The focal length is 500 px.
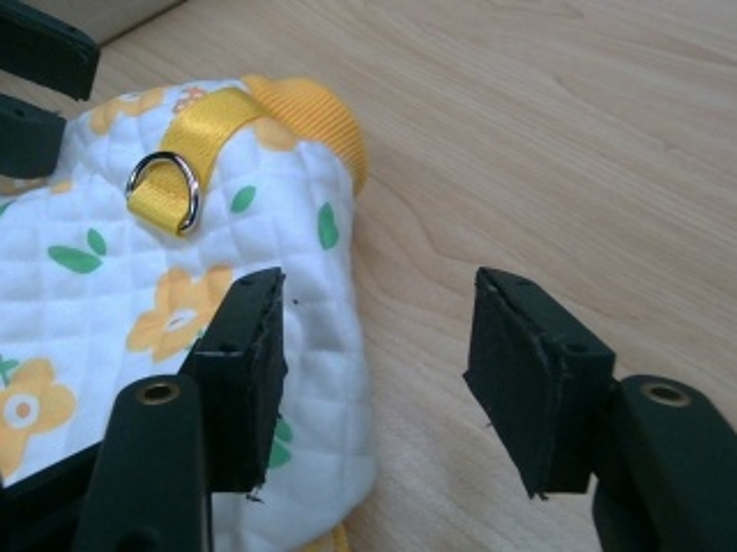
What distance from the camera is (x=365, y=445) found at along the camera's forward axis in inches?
4.40

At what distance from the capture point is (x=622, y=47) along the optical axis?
0.23m

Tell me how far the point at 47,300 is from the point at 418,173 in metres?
0.14

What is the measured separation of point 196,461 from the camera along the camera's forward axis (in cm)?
5.5

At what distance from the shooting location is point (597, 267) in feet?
0.56

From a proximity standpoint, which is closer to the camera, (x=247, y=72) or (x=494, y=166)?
(x=494, y=166)

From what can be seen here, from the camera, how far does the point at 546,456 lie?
75 mm

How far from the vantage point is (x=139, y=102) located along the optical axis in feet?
0.46

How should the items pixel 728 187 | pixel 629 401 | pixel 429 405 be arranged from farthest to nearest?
1. pixel 728 187
2. pixel 429 405
3. pixel 629 401

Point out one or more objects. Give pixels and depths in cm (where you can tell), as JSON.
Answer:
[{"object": "yellow strap", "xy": [194, 143], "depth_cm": 12.3}, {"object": "metal D-ring", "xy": [162, 192]}]

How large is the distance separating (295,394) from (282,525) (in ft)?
0.09

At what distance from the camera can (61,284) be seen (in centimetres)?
12.4

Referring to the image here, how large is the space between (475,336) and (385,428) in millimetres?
55

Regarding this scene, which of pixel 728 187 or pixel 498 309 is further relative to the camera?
pixel 728 187

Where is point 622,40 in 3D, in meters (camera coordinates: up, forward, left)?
(0.109, 0.238, -0.117)

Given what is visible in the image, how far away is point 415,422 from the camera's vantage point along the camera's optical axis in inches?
5.68

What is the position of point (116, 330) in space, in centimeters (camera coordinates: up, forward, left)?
(-1.4, 12.1, 6.3)

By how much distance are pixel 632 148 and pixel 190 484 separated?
0.668ft
